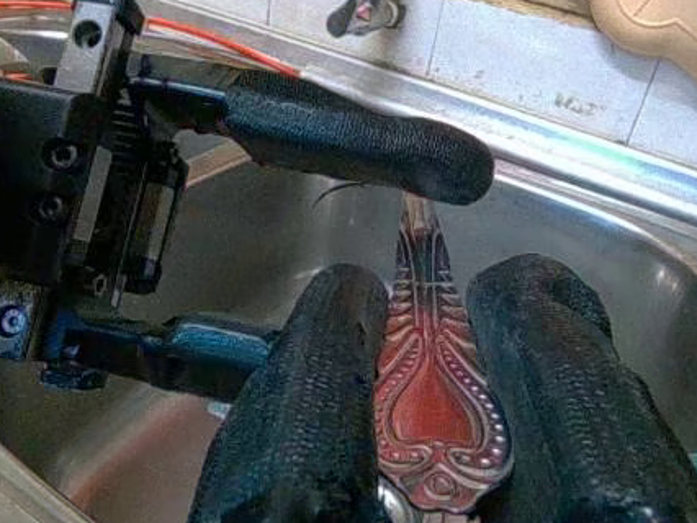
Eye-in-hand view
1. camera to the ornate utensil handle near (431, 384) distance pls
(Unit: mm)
Close to 89 millimetres.
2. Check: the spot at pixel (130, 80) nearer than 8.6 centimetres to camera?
no
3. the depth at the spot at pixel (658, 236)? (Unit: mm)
Its depth is about 455 millimetres.
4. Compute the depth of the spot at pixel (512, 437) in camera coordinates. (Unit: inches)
2.9 inches, roughly.
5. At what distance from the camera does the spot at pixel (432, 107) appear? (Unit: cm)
I'd say 57.1 centimetres.
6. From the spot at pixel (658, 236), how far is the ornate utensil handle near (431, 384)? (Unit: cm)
About 42.2 centimetres.
